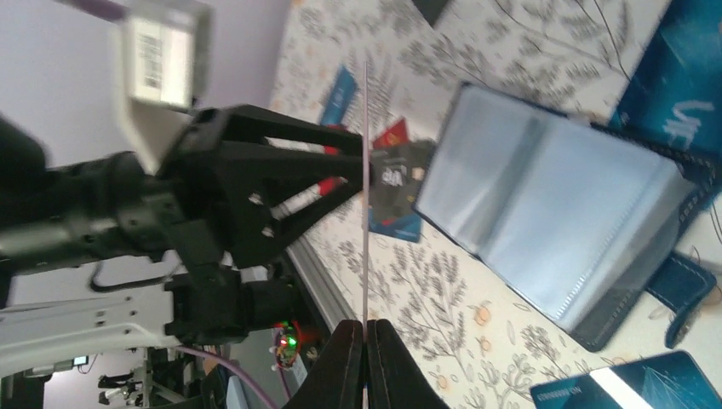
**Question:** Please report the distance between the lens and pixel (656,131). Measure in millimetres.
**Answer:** about 165mm

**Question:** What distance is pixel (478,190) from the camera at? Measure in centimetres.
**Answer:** about 23.4cm

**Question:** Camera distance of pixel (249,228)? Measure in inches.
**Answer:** about 7.4in

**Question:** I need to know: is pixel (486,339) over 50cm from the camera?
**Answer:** no

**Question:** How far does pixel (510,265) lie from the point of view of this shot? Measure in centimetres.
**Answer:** about 21.3cm

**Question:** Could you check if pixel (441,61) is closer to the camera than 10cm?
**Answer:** no

